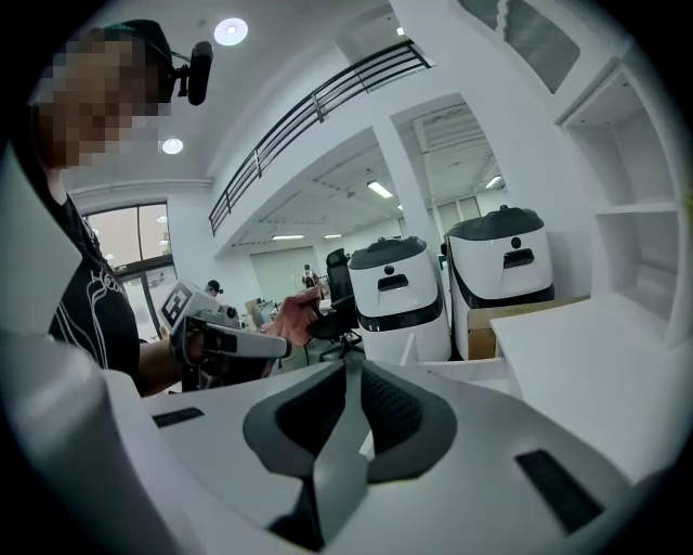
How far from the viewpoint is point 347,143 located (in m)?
1.630

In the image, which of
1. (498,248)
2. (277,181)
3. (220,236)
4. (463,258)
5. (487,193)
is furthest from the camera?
(487,193)

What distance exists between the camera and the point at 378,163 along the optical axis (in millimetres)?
2586

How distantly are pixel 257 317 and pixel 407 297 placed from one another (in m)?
4.907

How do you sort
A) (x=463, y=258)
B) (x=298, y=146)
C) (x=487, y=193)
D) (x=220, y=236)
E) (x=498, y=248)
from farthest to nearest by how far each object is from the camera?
(x=487, y=193), (x=220, y=236), (x=298, y=146), (x=463, y=258), (x=498, y=248)

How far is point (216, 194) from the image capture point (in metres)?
3.632

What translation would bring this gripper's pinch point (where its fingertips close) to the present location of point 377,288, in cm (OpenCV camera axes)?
(18.1, 0.5, 83.6)

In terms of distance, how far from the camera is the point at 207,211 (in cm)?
378.7

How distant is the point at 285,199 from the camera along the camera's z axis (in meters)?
3.000

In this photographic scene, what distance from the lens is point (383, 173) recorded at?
3.027 m

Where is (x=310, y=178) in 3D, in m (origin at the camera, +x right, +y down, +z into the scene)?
(-0.648, -1.752, 2.554)

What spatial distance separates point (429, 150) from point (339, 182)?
1.764 metres

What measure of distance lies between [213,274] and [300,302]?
3.972 m

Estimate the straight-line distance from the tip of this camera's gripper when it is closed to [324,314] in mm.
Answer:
1978

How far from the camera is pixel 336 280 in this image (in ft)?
6.288

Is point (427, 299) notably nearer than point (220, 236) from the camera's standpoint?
Yes

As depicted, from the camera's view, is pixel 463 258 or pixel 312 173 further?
pixel 312 173

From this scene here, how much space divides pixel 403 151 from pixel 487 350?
5.795ft

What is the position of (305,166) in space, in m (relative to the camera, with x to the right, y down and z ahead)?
(-0.554, -1.502, 1.900)

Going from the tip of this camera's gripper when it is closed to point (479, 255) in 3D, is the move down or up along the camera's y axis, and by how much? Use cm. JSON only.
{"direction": "up", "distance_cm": 17.1}

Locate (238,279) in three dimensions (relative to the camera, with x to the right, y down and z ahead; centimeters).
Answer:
(-332.4, 0.5, 447.7)

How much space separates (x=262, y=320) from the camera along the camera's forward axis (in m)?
4.640

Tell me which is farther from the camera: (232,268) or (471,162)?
(232,268)

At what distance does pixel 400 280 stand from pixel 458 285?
0.374 metres

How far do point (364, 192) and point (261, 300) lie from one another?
4.460 m

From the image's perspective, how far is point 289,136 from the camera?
205.4 centimetres

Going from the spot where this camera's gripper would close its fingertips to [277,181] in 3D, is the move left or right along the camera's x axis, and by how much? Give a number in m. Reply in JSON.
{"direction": "left", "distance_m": 1.067}
